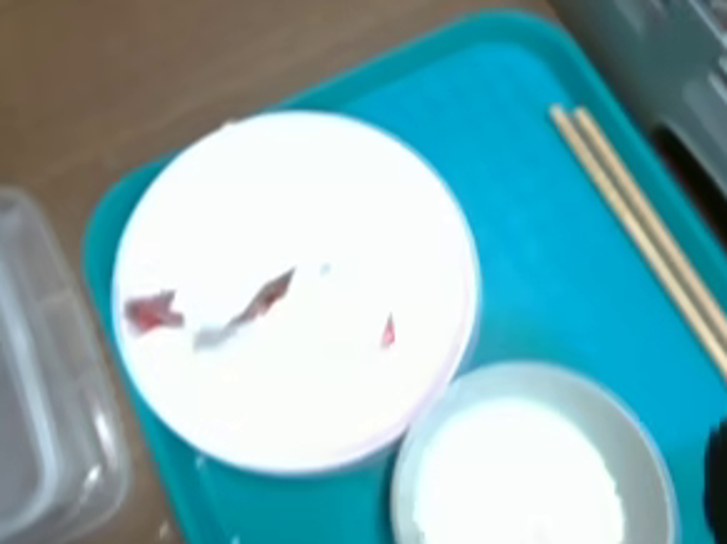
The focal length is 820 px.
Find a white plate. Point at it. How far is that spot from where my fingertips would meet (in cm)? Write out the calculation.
Where the fingertips would meet: pixel (313, 442), depth ≈ 9.5 cm
White plate: pixel (301, 190), depth ≈ 44.8 cm
Ahead = object depth - fingertip depth = 44.8 - 9.5 = 35.3 cm
Right of the fingertips ≈ -1.1 cm
Down from the fingertips ≈ -1.4 cm
Straight-line distance = √(ahead² + right² + down²) = √(35.3² + (-1.1)² + (-1.4)²) = 35.3 cm
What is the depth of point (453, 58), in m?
0.480
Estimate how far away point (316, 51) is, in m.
0.491
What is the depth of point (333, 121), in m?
0.445
